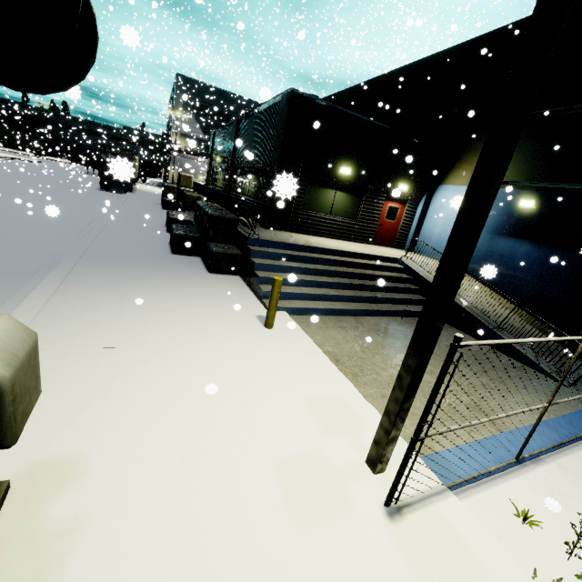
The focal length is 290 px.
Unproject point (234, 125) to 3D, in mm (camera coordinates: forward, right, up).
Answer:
(17625, -3442, 9997)

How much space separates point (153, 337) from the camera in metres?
5.17

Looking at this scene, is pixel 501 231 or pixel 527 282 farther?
pixel 501 231

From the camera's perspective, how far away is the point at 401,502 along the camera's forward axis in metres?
3.15

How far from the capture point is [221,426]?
3.61m

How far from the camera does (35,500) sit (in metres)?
2.46

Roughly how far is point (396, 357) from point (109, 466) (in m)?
5.70

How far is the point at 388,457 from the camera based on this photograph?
3.41 m

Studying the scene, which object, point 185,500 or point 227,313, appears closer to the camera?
point 185,500

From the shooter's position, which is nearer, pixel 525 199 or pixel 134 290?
pixel 134 290

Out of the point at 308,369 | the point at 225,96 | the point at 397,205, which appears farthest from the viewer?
the point at 225,96

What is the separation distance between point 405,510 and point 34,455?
3773 mm

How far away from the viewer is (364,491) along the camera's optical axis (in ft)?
10.4

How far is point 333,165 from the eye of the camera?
12281 millimetres

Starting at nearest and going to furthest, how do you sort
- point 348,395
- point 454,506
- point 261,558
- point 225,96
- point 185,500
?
point 261,558, point 185,500, point 454,506, point 348,395, point 225,96

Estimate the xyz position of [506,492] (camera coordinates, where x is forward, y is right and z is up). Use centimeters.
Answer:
(375, 277, -260)

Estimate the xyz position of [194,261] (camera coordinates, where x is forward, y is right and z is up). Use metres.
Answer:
(10.34, -3.44, 1.05)

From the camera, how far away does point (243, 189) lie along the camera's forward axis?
1641 cm

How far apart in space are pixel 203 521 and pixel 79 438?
63.5 inches

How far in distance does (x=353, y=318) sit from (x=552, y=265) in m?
7.82

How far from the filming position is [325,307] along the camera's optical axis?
8.21 m

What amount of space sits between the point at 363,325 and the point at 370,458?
16.4ft

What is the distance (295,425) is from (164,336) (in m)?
2.92
